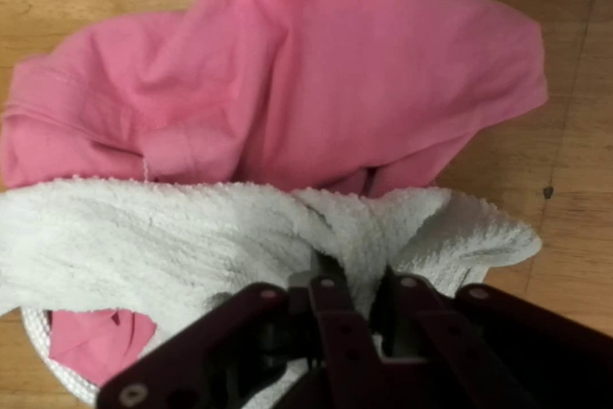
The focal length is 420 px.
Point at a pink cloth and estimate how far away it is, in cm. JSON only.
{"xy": [331, 95], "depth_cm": 16.7}
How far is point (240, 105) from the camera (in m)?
0.167
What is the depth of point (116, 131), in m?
0.177
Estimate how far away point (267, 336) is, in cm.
11.6
